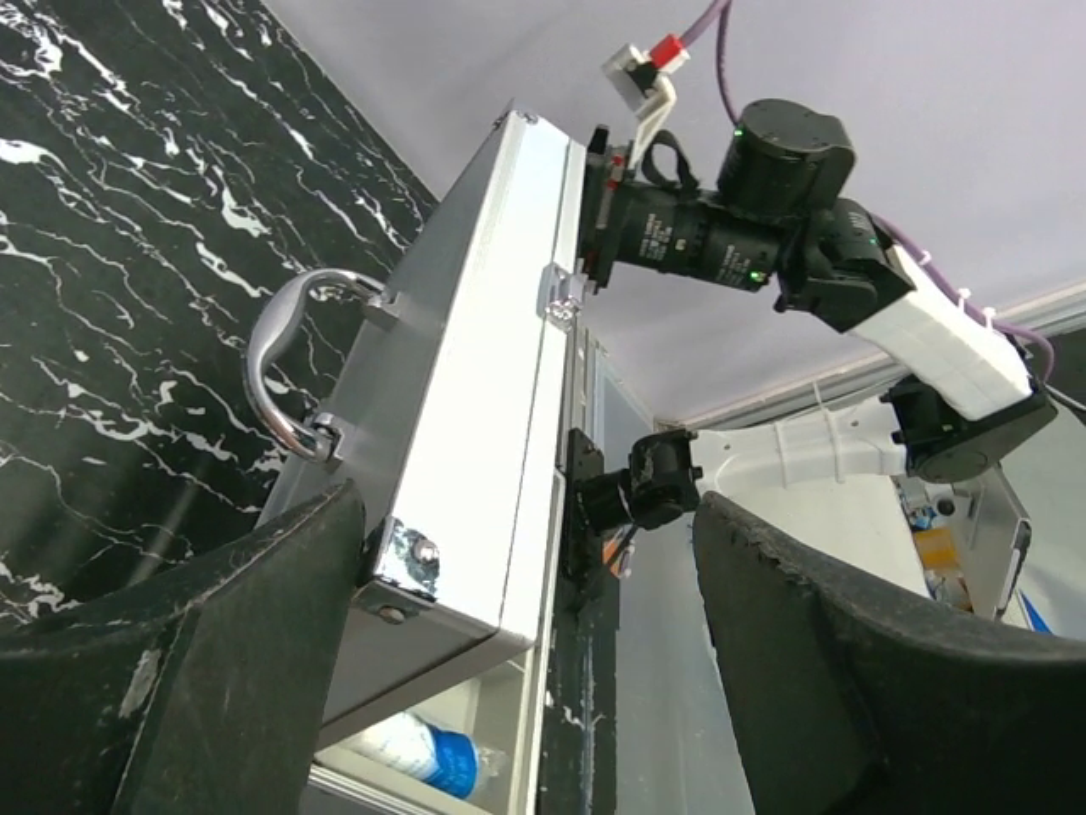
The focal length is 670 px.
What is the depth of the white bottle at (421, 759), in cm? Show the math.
True size ≈ 2.7 cm
Edges: (414, 777), (436, 729)
Size in pixels = sqrt((436 - 414)^2 + (777 - 729)^2) = 53 px
Depth = focal length * true size / size in pixels = 670 * 2.7 / 53 = 34.1 cm
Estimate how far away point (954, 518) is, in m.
1.009
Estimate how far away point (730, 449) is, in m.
0.672
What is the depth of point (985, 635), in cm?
6.7
